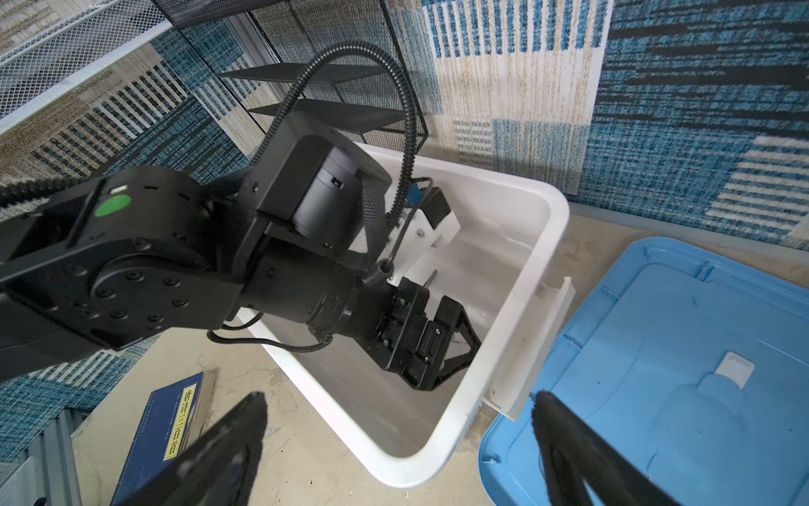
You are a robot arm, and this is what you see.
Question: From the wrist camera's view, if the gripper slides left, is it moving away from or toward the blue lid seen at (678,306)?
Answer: Away from.

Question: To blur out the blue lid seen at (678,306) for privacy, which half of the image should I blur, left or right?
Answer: Right.

